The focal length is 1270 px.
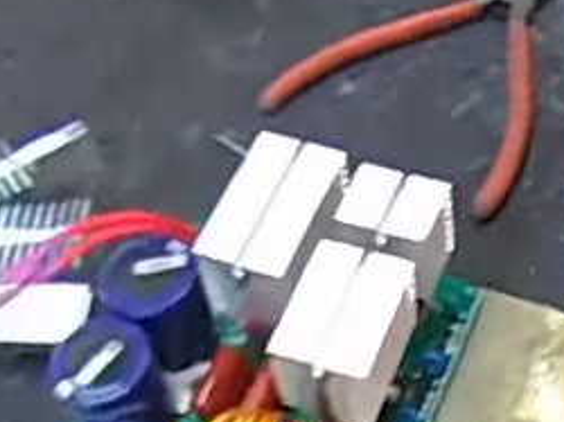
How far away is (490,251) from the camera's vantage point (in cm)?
48.8

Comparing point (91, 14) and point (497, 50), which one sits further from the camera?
point (91, 14)

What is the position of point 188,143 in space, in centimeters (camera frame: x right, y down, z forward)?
(-4.0, -2.9, 55.3)

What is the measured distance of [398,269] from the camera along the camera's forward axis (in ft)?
1.35

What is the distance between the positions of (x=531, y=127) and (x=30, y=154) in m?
0.21

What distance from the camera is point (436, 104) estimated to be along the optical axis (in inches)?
21.47

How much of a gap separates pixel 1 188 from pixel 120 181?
0.166 ft

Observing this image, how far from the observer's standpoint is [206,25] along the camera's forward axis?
0.59m

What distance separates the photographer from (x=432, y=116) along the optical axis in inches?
21.26

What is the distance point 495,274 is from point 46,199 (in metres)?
0.18

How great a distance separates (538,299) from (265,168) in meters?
0.12

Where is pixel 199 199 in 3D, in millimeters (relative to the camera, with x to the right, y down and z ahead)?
(-35, -5, 549)

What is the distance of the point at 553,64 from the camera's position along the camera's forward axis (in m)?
0.55

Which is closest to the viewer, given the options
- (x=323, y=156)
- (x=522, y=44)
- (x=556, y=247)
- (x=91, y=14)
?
(x=323, y=156)

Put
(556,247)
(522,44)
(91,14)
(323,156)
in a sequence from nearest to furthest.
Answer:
1. (323,156)
2. (556,247)
3. (522,44)
4. (91,14)

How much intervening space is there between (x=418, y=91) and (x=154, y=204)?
12.4cm

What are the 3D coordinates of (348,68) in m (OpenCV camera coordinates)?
(0.030, -0.063, 0.565)

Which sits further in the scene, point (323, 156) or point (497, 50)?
point (497, 50)

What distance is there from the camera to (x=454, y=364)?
1.504 feet

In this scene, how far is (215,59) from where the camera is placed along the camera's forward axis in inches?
23.34

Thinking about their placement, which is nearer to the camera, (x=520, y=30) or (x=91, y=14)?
(x=520, y=30)

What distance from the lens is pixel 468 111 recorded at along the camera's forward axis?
1.775ft

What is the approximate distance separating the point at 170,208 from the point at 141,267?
0.289 feet
